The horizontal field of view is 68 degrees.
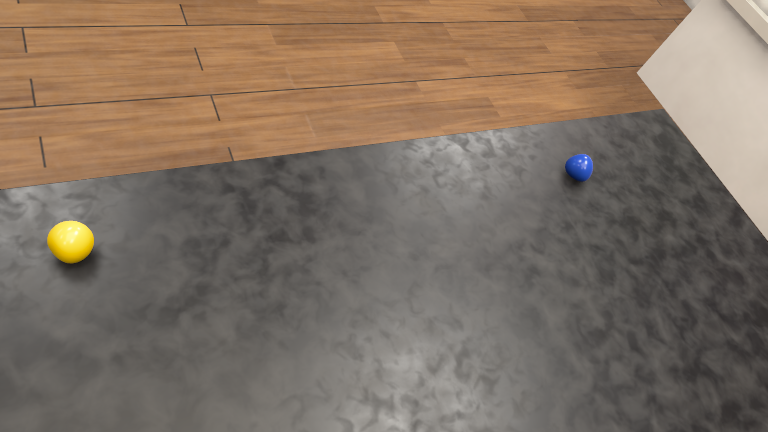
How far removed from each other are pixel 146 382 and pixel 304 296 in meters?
0.246

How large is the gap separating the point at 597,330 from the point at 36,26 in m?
2.371

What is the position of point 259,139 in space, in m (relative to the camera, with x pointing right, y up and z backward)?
(-0.504, 0.310, -2.320)

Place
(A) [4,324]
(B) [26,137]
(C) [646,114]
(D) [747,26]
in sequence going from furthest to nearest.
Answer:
(D) [747,26], (B) [26,137], (C) [646,114], (A) [4,324]

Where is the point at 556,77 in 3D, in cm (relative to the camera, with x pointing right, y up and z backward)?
(97.1, 78.0, -322.6)

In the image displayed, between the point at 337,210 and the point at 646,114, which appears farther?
the point at 646,114

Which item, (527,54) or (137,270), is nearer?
(137,270)

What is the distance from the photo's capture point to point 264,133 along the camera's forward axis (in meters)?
2.345

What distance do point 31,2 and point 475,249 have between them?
2.272m

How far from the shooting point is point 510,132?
123.3 cm

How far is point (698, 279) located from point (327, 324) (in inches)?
31.00

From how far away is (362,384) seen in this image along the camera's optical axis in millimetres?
823

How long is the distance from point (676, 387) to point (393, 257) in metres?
0.544

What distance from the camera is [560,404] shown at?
906 mm

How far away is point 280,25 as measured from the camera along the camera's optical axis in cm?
273.8

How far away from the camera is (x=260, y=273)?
2.848ft

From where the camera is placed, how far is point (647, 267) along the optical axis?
113.8cm

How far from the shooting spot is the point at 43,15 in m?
2.322

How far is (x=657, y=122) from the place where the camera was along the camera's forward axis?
1.433 m

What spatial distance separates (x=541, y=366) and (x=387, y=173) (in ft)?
1.403

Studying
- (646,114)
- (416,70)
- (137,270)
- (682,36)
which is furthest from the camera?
(416,70)

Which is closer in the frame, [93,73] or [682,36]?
[93,73]

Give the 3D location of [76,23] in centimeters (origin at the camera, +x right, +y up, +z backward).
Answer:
(-126.2, 79.0, -235.3)
